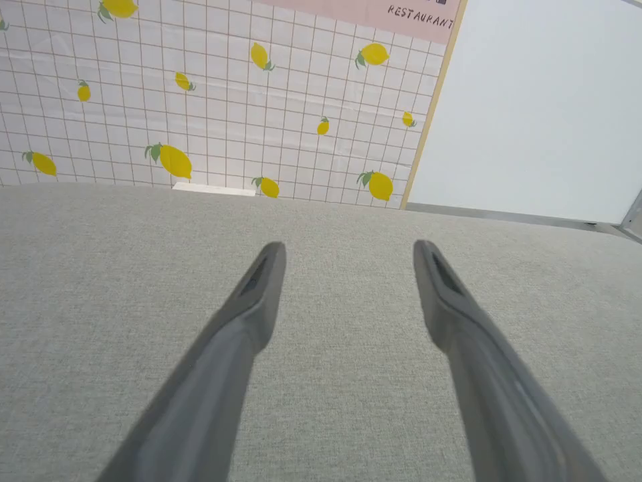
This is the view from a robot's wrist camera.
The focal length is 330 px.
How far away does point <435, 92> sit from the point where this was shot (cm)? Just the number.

85.9

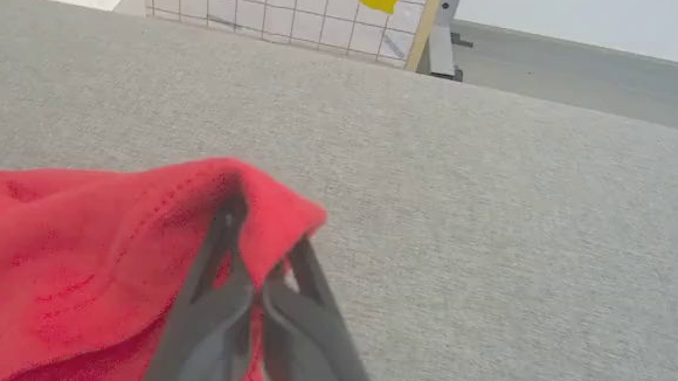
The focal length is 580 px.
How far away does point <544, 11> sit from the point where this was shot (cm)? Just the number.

103.5

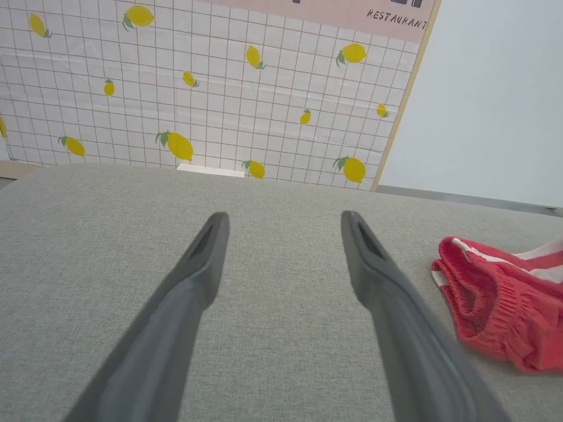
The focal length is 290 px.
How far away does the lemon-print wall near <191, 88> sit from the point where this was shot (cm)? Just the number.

81.9

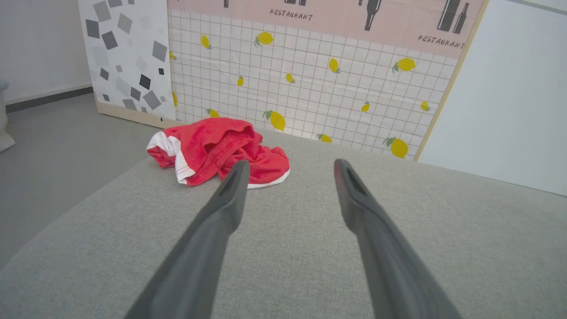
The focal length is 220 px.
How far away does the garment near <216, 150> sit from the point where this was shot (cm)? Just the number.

34.0

